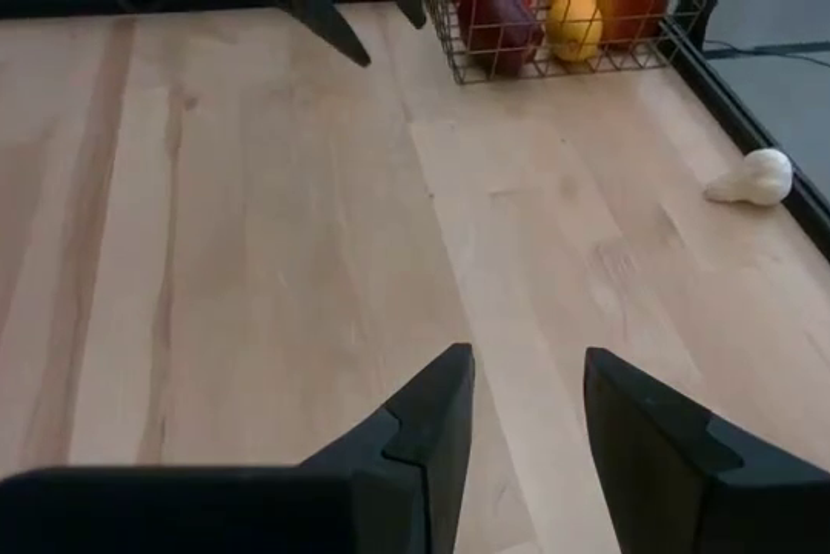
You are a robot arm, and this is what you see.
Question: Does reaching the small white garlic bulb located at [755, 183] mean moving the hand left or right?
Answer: Going by the photo, right.

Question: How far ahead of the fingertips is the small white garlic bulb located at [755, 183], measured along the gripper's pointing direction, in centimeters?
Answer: Looks like 31.0 centimeters.

